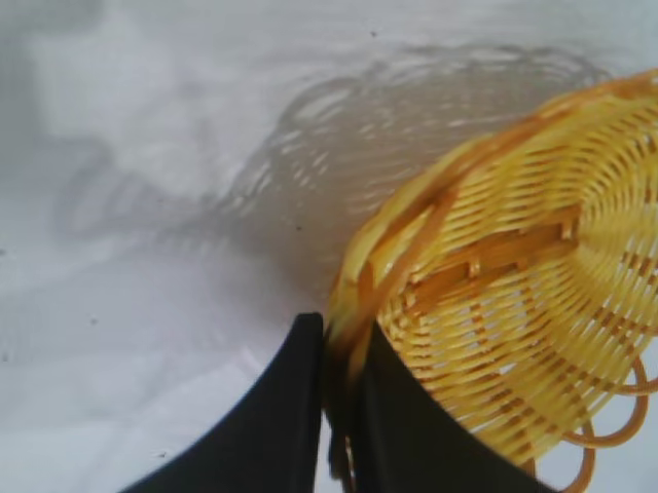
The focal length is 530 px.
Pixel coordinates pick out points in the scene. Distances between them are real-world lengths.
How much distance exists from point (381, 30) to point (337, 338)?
0.321ft

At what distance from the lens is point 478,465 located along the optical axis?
0.218 feet

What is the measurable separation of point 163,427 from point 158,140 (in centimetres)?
9.4

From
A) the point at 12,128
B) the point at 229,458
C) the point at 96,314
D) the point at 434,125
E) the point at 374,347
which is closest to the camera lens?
the point at 229,458

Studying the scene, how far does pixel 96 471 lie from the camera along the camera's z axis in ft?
0.55

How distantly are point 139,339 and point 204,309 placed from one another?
0.02 metres

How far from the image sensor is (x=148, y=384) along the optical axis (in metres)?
0.17

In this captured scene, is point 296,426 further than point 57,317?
No

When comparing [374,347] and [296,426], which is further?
[374,347]

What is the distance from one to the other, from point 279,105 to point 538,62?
0.09 meters

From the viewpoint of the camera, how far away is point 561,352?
0.668 feet

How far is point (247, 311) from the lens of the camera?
6.93 inches

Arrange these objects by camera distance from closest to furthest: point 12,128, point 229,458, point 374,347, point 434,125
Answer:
point 229,458, point 374,347, point 12,128, point 434,125

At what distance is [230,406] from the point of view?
184 mm

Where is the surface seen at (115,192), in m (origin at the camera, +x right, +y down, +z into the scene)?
(-0.060, -0.011, 0.145)

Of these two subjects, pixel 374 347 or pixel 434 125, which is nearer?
pixel 374 347

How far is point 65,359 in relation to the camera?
0.15m

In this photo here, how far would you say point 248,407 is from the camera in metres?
0.08

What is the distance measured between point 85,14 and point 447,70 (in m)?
0.10

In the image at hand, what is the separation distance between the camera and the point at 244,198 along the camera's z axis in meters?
0.16

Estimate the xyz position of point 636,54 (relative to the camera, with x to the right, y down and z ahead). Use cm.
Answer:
(11.7, -6.9, 20.7)

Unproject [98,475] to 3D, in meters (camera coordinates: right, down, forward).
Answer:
(-0.075, 0.076, 0.169)
